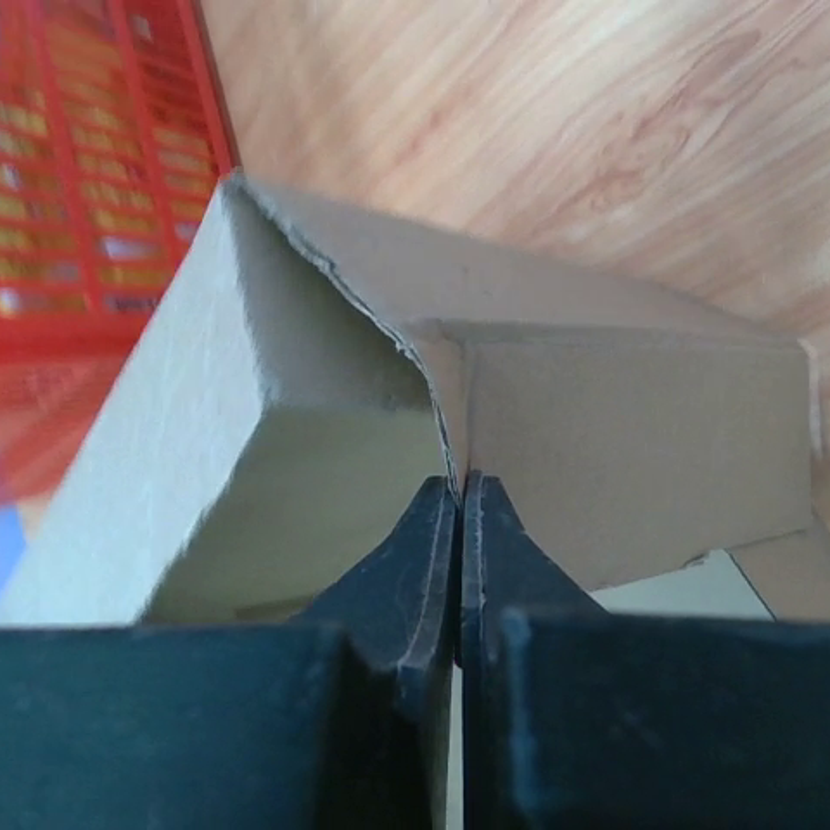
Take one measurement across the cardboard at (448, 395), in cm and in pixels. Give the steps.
Real span ≈ 20.8 cm
Opposite edges: (107, 402), (807, 389)
Apparent span = √((807 − 107)² + (402 − 389)²) = 700 px
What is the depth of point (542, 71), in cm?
31.3
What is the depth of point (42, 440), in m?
0.459
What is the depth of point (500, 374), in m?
0.145
